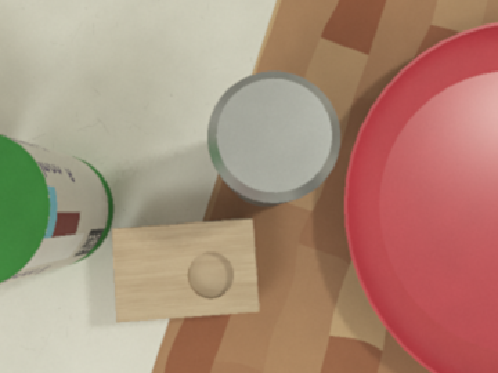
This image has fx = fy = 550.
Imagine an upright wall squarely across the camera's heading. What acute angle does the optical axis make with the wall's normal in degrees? 87
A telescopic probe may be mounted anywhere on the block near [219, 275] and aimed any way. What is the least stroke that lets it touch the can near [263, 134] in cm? 0.8
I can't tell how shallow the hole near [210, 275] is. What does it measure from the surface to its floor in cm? 0.7
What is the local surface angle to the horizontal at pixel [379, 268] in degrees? 31
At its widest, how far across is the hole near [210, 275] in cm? 2.5
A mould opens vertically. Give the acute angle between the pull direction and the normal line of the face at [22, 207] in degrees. 59
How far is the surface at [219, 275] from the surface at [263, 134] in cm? 12.0
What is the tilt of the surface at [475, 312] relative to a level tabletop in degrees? 0
